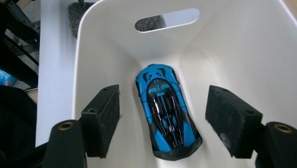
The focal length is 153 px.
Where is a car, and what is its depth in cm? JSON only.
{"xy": [165, 105], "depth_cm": 22.0}
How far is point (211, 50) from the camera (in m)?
0.253
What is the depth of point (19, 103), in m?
0.382
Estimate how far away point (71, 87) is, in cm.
29.3
